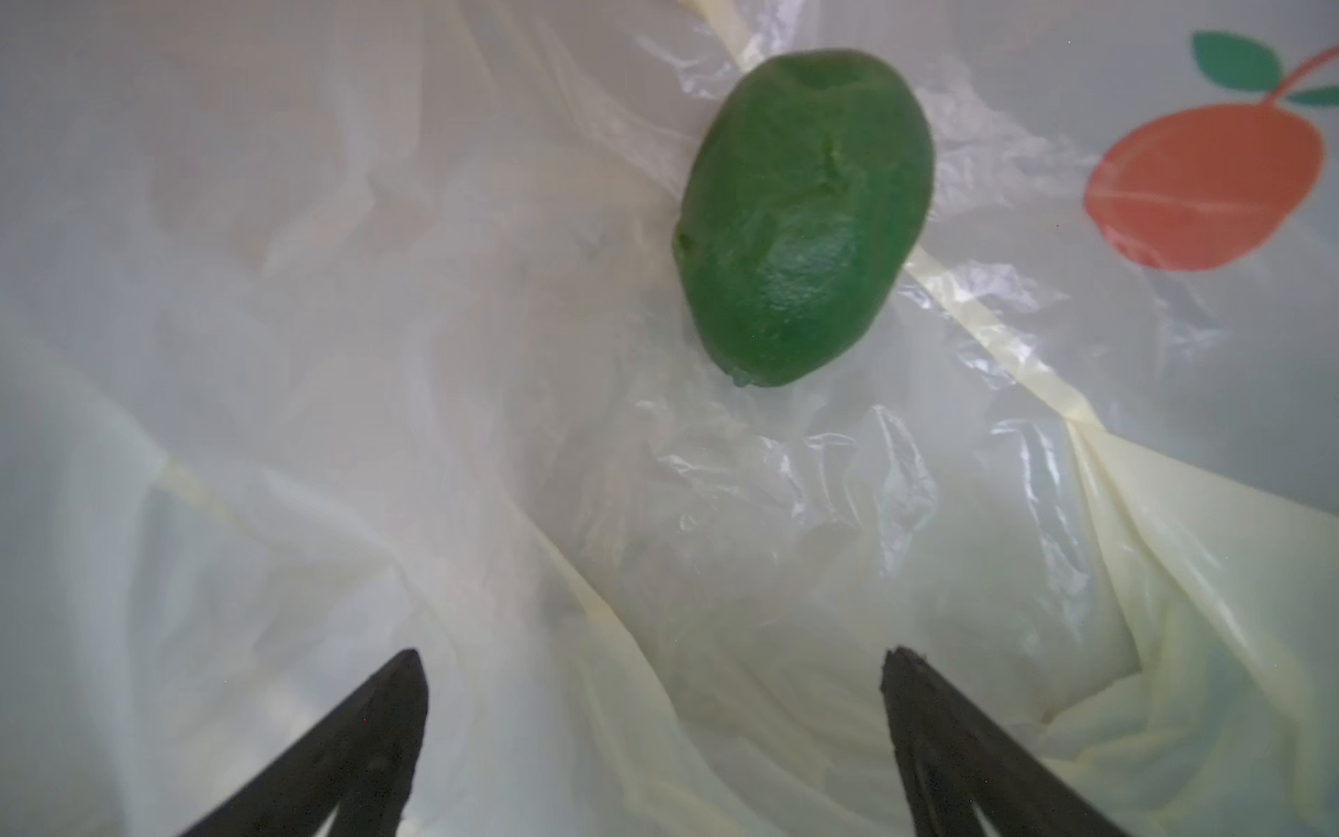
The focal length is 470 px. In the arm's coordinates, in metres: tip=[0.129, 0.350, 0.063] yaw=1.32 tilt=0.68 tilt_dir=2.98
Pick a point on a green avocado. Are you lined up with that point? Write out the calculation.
Green avocado: at (803, 217)
Spot straight below the gripper: (662, 617)
Error right in the image ≈ 0.038 m
Error up in the image ≈ 0.095 m
Image right, in the arm's axes = (cos(yaw), sin(yaw)) = (cos(1.32), sin(1.32)) = (0.248, 0.969)
Image up, in the arm's axes = (-sin(yaw), cos(yaw)) = (-0.969, 0.248)
Move = error right * image right + error up * image up = 0.038 * (0.248, 0.969) + 0.095 * (-0.969, 0.248) = (-0.083, 0.060) m
New position = tip + move = (0.129, 0.350) + (-0.083, 0.060) = (0.046, 0.410) m
Distance to move = sqrt((-0.083)^2 + 0.060^2) = 0.102 m
Lined up (within 0.02 m)? 0.102 >= 0.02, so no
